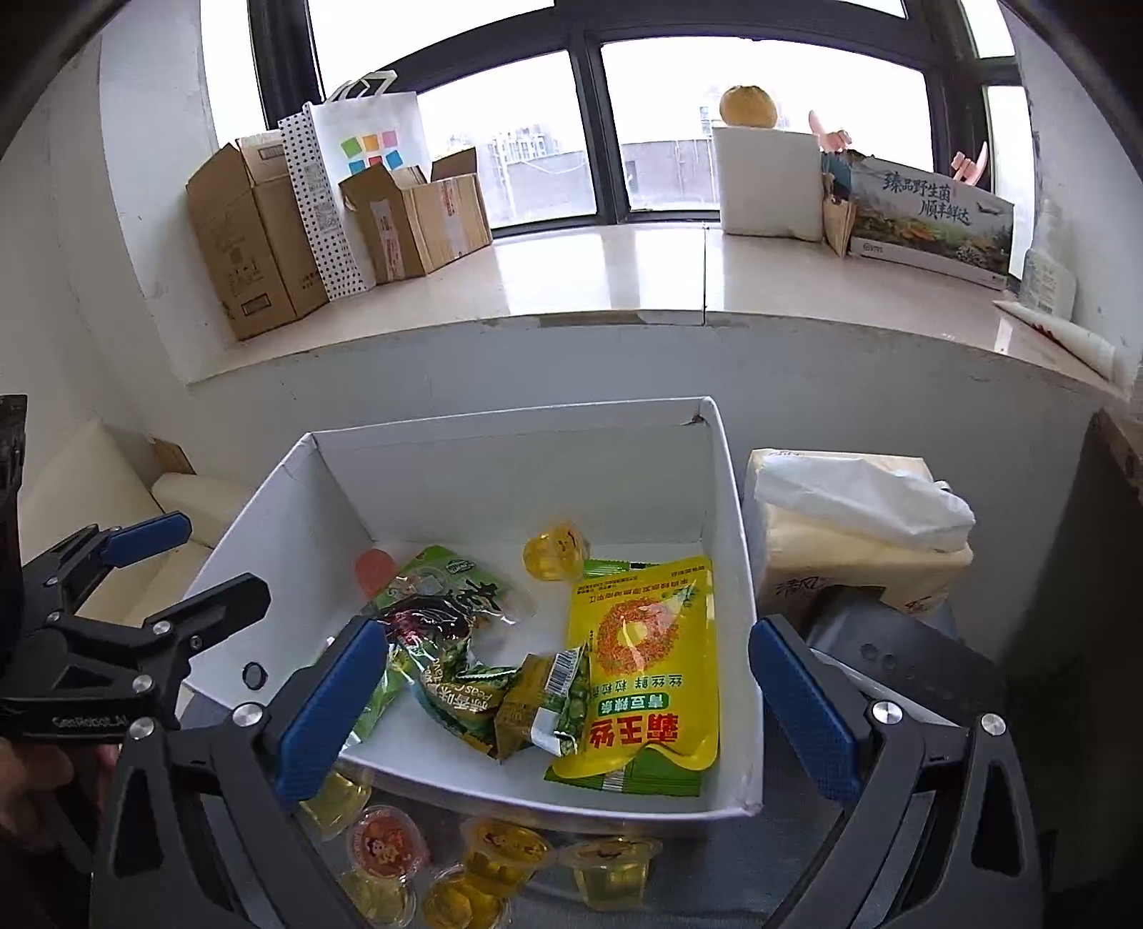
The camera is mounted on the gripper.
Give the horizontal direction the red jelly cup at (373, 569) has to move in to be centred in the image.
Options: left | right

right

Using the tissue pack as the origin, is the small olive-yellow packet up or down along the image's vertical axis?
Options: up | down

down

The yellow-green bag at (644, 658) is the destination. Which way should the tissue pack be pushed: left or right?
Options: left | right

left

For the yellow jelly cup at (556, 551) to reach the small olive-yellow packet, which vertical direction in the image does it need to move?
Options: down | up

down

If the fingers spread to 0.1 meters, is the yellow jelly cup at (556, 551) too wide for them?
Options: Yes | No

No

